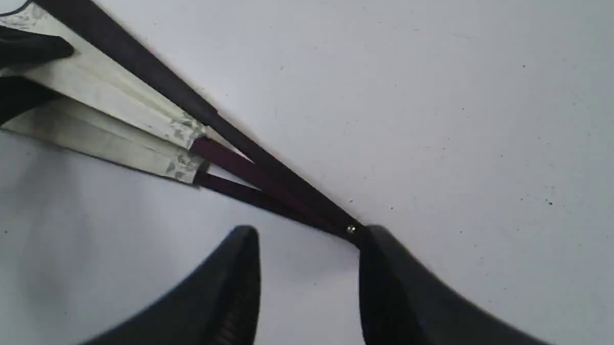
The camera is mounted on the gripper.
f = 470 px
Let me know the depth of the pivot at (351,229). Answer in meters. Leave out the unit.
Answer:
0.273
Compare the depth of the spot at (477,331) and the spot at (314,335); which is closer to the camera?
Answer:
spot at (477,331)
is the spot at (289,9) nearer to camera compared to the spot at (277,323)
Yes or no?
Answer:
no
